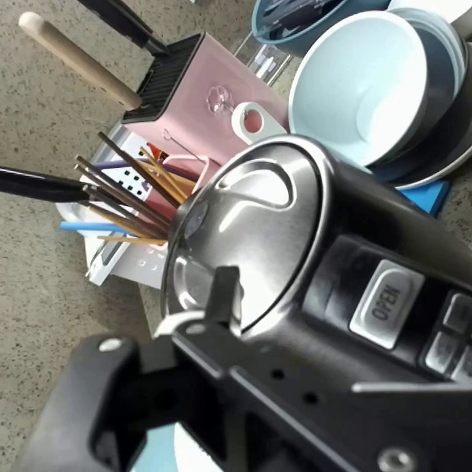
Would you say the silver button near (394, 286) is wider than 2 in? -> No.
which direction does the silver button near (394, 286) have to move sideways to be centered in the pic? -> Left.
As the image shows it, is the round lid near (248, 223) left or right of the silver button near (394, 286)? -> Left.
